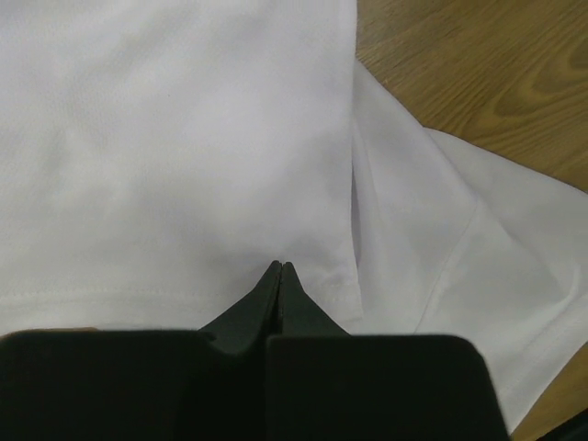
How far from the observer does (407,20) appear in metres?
0.154

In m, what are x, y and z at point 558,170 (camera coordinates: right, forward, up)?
(0.132, 0.179, 0.027)

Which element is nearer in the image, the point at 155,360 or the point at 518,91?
the point at 155,360

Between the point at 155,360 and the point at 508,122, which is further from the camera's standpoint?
the point at 508,122

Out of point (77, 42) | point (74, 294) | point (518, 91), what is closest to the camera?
point (77, 42)

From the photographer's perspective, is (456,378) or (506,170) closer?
(456,378)

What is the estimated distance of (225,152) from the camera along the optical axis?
13.7 centimetres

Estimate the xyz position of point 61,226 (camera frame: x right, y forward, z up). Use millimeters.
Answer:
(-90, 136, -1)

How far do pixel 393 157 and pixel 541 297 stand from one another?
11.6 centimetres

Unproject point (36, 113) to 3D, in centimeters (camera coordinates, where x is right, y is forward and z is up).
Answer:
(-8.9, 12.2, 3.8)

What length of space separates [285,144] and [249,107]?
1.9 cm

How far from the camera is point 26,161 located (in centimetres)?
12.6

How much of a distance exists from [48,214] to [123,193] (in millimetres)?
29

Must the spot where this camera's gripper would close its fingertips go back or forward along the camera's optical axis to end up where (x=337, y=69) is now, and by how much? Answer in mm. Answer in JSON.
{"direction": "back", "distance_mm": 19}

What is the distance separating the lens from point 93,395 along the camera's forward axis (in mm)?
30

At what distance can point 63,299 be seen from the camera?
14.7 cm

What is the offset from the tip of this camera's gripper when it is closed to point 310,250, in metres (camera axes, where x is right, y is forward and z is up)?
(0.012, 0.001, 0.008)

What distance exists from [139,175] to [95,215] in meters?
0.024

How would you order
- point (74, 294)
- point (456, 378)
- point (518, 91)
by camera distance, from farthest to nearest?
point (518, 91) → point (74, 294) → point (456, 378)

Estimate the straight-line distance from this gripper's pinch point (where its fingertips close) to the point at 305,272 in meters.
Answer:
0.011

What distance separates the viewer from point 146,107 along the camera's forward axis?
12.9 centimetres

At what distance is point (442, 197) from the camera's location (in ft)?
0.513

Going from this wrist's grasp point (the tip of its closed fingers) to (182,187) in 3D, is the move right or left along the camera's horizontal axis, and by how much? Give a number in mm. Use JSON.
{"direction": "left", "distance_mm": 37}

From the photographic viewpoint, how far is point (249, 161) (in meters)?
0.139

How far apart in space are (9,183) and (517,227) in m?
0.222

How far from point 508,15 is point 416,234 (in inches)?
4.17

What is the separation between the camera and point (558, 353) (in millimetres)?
192
